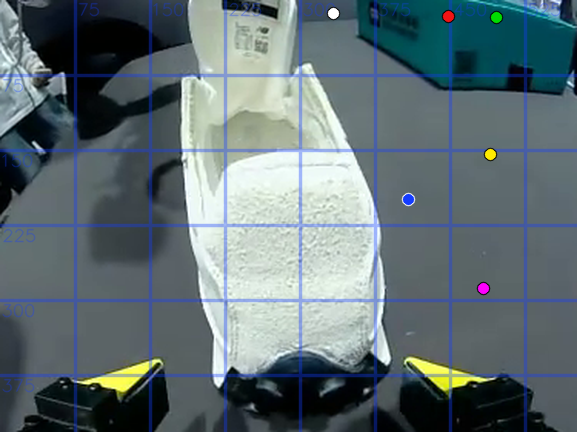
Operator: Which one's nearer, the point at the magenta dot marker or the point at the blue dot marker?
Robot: The point at the magenta dot marker
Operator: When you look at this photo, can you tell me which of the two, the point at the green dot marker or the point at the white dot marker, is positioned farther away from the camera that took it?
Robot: The point at the white dot marker
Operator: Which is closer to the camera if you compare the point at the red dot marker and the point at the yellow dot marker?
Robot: The point at the yellow dot marker
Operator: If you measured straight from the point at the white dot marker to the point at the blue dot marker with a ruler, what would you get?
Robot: 265.1 cm
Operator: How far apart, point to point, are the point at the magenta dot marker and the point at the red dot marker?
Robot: 35.6 cm
